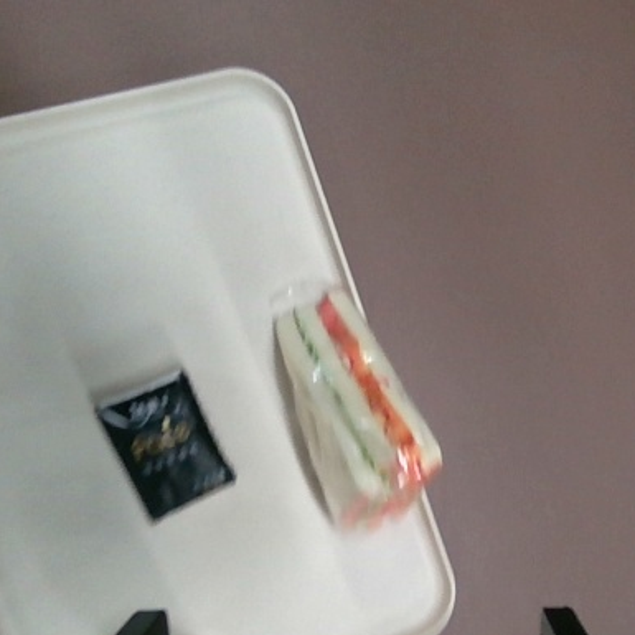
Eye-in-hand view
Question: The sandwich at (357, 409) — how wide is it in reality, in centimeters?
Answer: It measures about 6.9 centimeters.

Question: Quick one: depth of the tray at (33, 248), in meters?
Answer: Roughly 0.363 meters.

